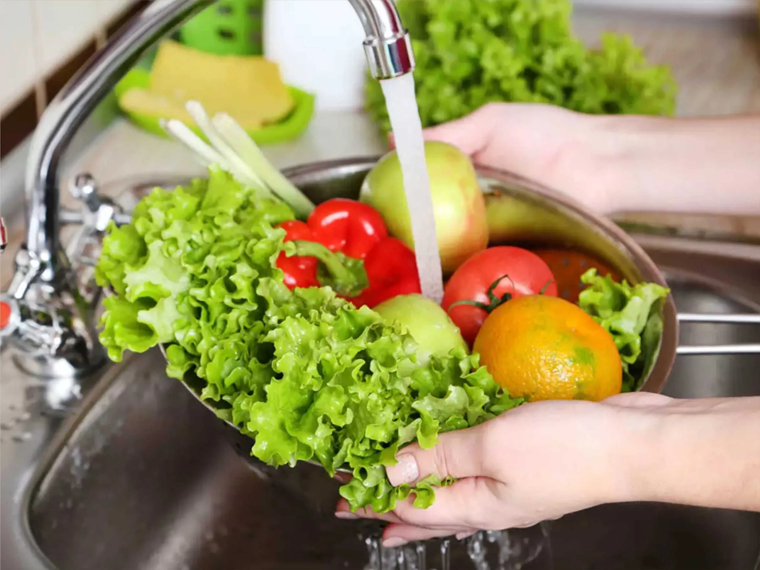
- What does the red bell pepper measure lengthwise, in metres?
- 0.088 meters
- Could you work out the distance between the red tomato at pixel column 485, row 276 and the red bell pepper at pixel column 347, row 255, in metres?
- 0.093 meters
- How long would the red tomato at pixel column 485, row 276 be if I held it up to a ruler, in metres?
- 0.061 meters
